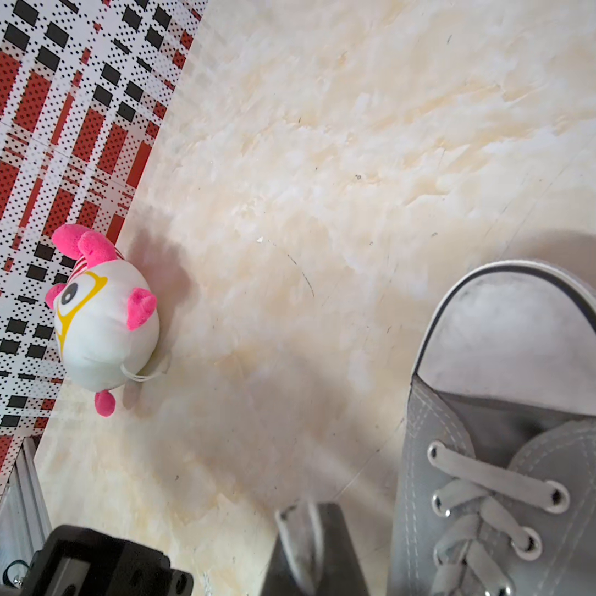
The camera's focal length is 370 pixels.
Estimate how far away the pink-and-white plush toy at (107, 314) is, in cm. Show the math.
Actual size ≈ 9.6 cm
Edge pixels: (56, 328), (156, 301)
Apparent size = sqrt((156 - 56)^2 + (328 - 301)^2) = 104 px
Distance from the camera = focal length * actual size / apparent size = 370 * 9.6 / 104 = 34.2 cm
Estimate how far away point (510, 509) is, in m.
0.12
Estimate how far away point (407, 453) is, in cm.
15.6
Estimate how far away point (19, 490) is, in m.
0.56
